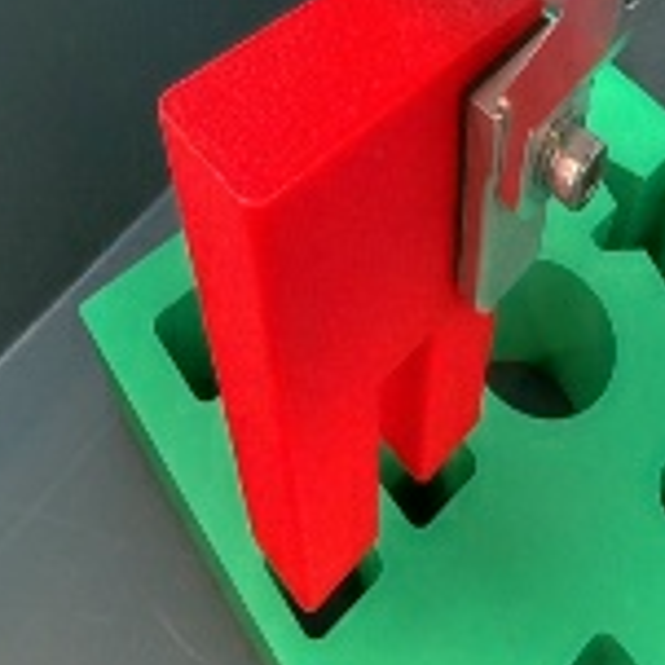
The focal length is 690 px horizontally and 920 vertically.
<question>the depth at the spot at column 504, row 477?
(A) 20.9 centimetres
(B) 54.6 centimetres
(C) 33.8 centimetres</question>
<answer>A</answer>
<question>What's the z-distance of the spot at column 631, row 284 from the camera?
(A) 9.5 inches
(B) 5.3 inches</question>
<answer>A</answer>
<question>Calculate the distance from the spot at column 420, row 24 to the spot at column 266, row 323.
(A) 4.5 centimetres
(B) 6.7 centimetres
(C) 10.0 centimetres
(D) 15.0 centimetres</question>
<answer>A</answer>
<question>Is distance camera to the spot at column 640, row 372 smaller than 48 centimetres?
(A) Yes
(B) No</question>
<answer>A</answer>
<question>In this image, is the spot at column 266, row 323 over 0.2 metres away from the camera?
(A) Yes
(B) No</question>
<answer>B</answer>
